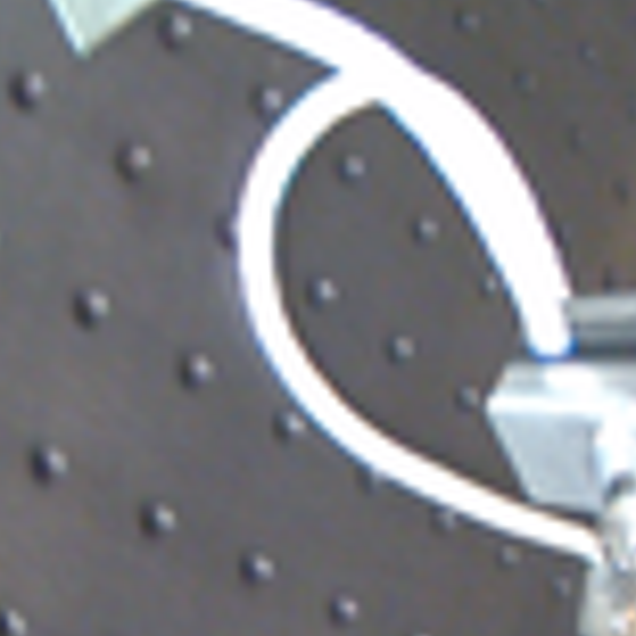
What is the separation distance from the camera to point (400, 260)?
8.46 inches

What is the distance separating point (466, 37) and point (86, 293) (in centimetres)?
12.0

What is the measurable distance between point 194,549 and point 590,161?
15.6 cm

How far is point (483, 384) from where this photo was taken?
0.748 feet

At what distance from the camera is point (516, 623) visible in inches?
9.06

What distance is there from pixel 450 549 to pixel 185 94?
106 millimetres

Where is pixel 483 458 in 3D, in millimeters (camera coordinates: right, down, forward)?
(43, 27, 226)

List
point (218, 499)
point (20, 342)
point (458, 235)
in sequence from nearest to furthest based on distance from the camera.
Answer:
1. point (20, 342)
2. point (218, 499)
3. point (458, 235)

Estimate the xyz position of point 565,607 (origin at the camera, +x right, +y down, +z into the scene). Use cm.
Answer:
(7.2, 6.3, 24.3)

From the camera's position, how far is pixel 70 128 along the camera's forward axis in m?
0.17

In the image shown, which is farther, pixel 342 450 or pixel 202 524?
pixel 342 450

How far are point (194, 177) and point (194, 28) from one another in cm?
2.5

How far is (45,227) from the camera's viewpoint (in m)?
0.17

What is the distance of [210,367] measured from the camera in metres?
0.18

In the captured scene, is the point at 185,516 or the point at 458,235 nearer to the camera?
the point at 185,516

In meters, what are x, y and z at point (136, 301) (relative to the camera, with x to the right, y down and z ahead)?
(-0.037, -0.003, 0.176)

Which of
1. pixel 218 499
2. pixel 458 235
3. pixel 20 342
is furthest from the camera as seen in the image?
pixel 458 235

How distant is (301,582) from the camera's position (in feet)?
0.63

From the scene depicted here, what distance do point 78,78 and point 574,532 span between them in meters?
0.16

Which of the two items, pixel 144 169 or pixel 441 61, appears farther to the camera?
pixel 441 61

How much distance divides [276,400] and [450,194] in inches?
2.63

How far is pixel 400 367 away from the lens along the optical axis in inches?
8.36

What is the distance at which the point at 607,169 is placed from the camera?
0.873ft
